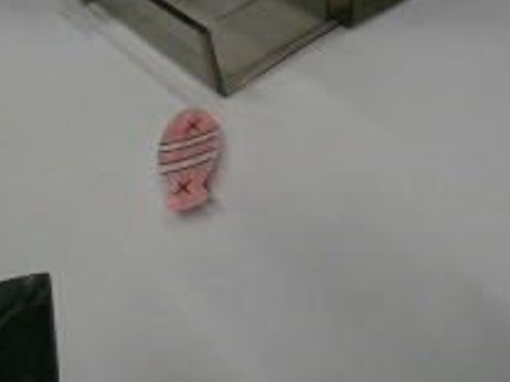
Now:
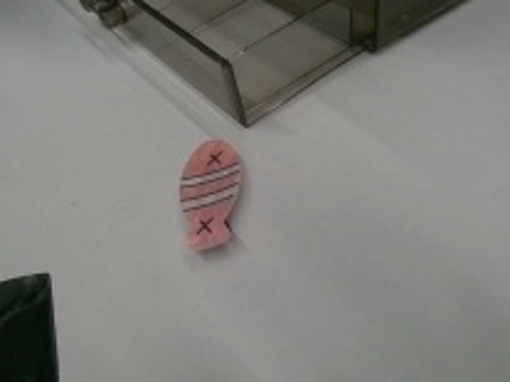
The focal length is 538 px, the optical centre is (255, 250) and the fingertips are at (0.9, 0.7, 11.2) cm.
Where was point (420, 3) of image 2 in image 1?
out of view
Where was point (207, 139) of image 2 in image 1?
[185, 108]
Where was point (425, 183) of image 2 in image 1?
[402, 149]
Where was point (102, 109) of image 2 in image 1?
[80, 82]
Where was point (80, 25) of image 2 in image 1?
[56, 3]
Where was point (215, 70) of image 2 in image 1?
[193, 39]
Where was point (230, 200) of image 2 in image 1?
[208, 163]
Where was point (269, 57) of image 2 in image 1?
[246, 31]
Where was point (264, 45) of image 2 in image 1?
[241, 17]
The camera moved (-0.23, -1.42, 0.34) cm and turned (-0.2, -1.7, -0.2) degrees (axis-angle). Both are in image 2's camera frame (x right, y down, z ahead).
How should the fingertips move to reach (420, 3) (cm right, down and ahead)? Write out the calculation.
Match in image 1: out of view, so can't triangulate
Depth ≈ 23.6 cm
Right of the camera = (x − centre x) × depth / focal length = (420 − 255) × 23.6 / 538 = 7.2 cm
Down from the camera = (y − centre y) × depth / focal length = (3 − 250) × 23.6 / 538 = -10.8 cm
Offset = (right, down, depth) − fingertips = (7.2, -10.8, 23.6) − (0.9, 0.7, 11.2) = (6.3, -11.5, 12.4) cm
Between the fingers? no
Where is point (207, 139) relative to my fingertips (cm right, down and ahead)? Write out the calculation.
Match in image 1: (185, 108)
Lens distortion: small
With the camera's turn undone = (185, 108) rotated by (0.2, 1.7, 0.2) degrees = (202, 106)
Shift in y = 106 − 139 = -33 px
Pixels from centre = 106 − 250 = -144 px
Depth = (focal length × move down − pixels from centre × move ahead) / shift = (538 × (-1.42) − (-144) × 0.34) / (-33) = (-763.96 − (-48.96)) / (-33) = -715 / (-33) = 21.7 cm
Right of the camera = (x − centre x) × depth / focal length = (207 − 255) × 21.7 / 538 = -1.9 cm
Down from the camera = (y − centre y) × depth / focal length = (139 − 250) × 21.7 / 538 = -4.5 cm
Offset = (right, down, depth) − fingertips = (-1.9, -4.5, 21.7) − (0.9, 0.7, 11.2) = (-2.8, -5.2, 10.5) cm
Between the fingers? no
